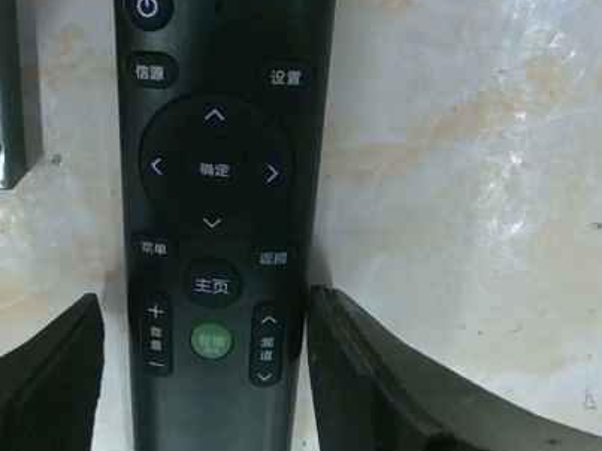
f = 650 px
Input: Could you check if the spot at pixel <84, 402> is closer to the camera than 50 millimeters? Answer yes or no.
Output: no
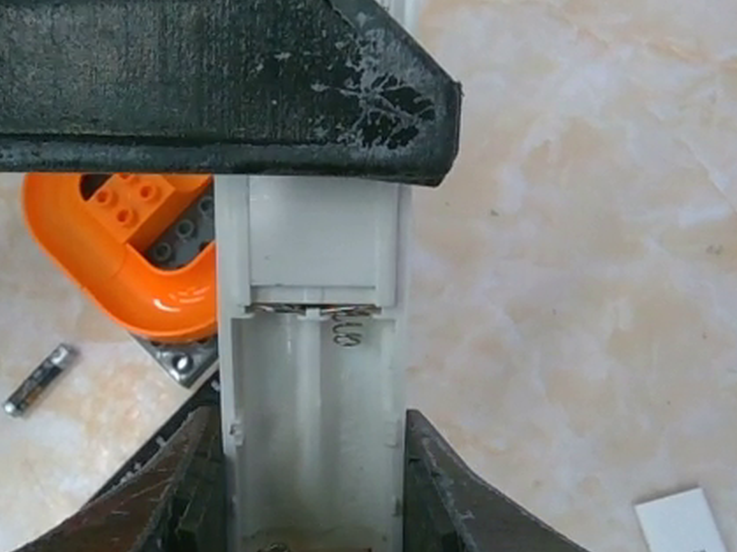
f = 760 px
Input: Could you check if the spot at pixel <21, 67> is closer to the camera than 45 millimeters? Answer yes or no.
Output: no
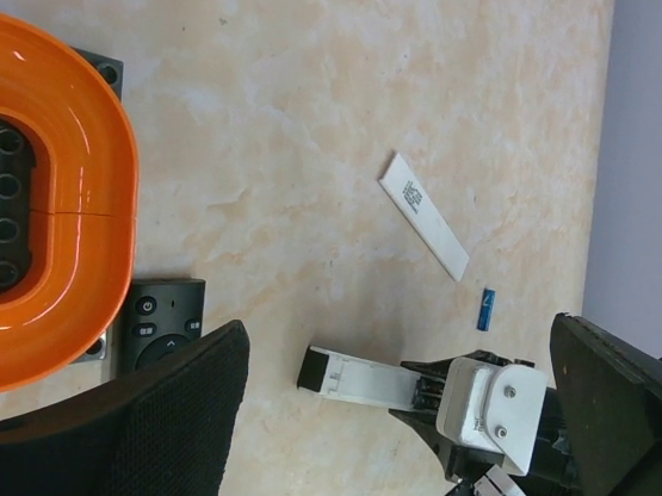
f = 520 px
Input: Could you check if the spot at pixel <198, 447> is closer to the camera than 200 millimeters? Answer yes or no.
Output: yes
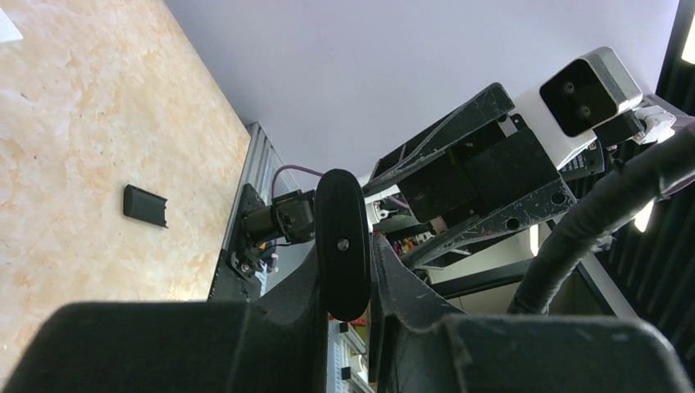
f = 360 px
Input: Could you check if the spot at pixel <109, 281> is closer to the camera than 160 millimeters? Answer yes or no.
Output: no
